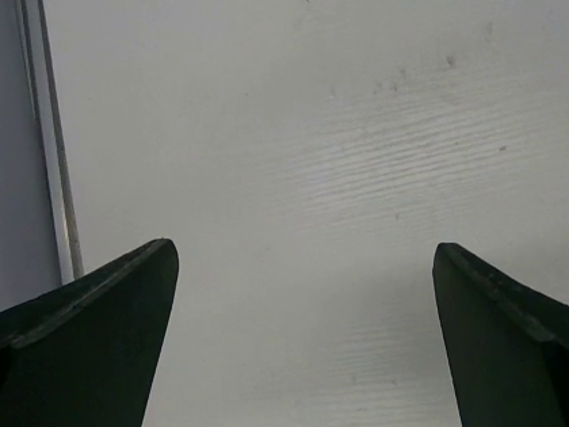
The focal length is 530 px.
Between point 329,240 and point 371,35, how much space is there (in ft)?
0.44

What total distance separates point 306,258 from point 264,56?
13.6 centimetres

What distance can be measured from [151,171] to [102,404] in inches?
11.04

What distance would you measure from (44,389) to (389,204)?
0.865ft

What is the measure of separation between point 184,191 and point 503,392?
29.5 centimetres

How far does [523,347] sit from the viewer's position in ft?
0.28

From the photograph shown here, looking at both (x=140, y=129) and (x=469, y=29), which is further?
(x=140, y=129)

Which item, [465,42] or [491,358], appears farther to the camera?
[465,42]

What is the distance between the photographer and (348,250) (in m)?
0.33

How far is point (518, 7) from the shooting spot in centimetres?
30.4

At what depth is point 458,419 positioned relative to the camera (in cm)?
31.2

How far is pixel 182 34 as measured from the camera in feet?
1.21

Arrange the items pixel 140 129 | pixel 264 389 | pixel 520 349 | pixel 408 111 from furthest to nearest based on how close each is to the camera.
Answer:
pixel 140 129 > pixel 264 389 > pixel 408 111 > pixel 520 349

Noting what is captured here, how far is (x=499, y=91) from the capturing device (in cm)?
30.7

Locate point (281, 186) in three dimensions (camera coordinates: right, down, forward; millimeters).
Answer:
(-2, -18, 346)

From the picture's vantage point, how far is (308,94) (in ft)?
1.12

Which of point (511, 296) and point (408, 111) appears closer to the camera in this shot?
point (511, 296)

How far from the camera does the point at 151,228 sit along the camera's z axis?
14.67 inches

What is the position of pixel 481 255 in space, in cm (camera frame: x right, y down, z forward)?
(11.8, 2.5, 30.9)

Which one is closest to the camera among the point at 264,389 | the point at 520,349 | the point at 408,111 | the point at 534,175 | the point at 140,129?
the point at 520,349

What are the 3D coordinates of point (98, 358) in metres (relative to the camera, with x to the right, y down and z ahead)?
(-0.035, 0.027, 0.104)

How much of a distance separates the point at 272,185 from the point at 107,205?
0.12 meters

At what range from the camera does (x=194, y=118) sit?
365 mm
